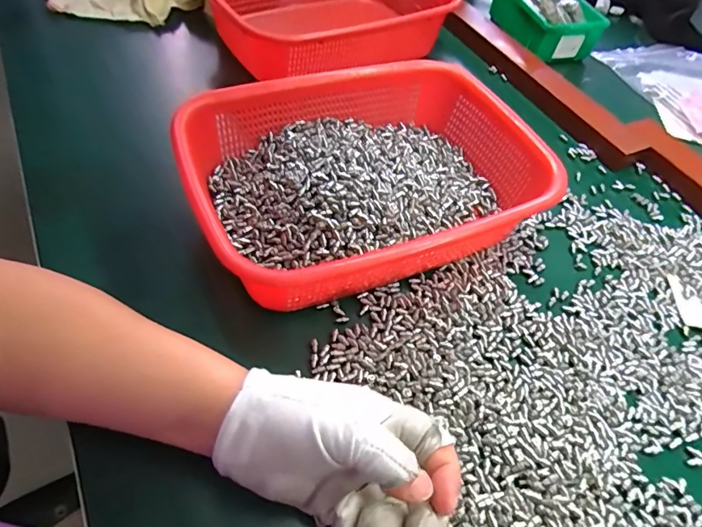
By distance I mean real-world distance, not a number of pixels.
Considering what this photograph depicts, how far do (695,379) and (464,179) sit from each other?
24.6 centimetres

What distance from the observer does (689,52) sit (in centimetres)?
66.8

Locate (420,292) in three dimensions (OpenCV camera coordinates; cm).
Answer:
(5.6, 2.3, 36.5)

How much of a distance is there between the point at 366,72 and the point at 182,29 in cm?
29.3

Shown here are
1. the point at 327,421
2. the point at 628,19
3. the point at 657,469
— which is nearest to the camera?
the point at 327,421

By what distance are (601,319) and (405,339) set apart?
0.543ft

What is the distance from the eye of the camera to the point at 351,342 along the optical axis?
1.085 ft

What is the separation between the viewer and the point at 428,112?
1.548 ft

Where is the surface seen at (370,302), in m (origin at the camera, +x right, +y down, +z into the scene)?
(0.015, 0.031, 0.354)

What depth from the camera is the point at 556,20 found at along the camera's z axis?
58.3 cm

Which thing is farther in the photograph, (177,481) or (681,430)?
(681,430)

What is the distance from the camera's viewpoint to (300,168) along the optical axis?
14.55 inches

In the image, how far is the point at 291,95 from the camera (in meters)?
0.41

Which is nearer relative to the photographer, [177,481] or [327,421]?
[327,421]

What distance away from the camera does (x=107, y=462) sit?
0.873ft

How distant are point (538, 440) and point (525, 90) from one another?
48.4 cm

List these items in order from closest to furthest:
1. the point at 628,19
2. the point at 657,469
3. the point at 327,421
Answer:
the point at 327,421, the point at 657,469, the point at 628,19

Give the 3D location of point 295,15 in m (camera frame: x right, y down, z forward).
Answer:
(-0.081, -0.360, 0.656)

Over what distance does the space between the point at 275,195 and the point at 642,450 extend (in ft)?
1.05

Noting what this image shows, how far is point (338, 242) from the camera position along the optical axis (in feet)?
1.13

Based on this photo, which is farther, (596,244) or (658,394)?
(596,244)

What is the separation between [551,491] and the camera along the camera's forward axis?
0.926 ft

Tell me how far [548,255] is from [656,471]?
18.3 centimetres
